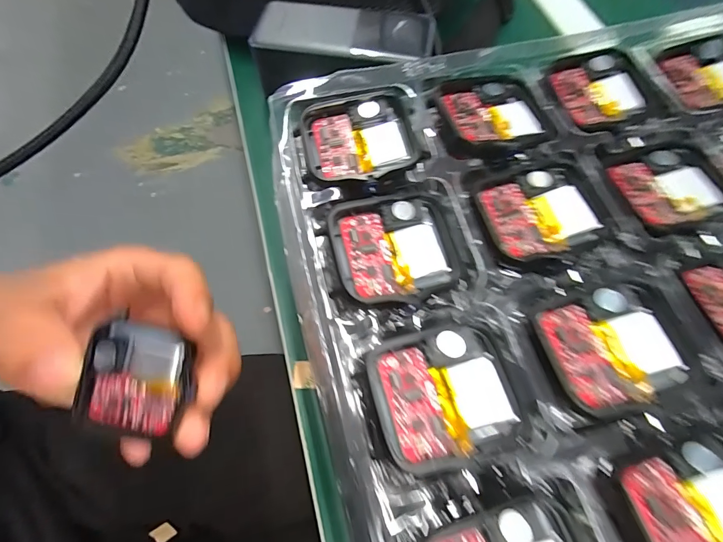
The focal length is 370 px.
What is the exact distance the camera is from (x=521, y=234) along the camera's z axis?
133 millimetres

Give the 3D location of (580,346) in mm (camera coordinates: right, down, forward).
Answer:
(69, 24, 116)

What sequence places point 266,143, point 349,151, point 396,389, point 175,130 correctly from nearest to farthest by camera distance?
point 396,389 → point 349,151 → point 266,143 → point 175,130

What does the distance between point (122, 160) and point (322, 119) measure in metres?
1.19

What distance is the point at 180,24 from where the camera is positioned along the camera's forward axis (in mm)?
1029

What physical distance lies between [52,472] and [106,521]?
0.180 feet

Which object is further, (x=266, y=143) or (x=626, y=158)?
(x=266, y=143)

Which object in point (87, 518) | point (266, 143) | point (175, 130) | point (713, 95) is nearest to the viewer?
point (713, 95)

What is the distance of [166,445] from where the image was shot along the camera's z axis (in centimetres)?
31.0

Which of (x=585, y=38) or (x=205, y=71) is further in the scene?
(x=205, y=71)

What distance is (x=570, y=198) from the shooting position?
0.14m

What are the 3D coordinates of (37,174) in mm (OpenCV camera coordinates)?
(-929, -276, 1060)

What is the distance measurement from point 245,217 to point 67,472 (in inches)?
40.52

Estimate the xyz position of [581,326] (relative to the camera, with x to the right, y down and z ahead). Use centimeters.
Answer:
(7.1, 1.8, 11.9)

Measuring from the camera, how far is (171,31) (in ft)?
3.46

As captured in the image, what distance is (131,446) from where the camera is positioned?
136 millimetres

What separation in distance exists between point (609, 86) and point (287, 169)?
0.15 meters

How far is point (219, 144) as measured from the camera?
1130 millimetres

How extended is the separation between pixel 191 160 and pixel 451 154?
114.7 centimetres

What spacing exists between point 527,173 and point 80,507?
373 millimetres

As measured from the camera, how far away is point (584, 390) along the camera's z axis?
0.11 meters

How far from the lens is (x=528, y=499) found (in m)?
0.10

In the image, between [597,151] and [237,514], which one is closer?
[597,151]
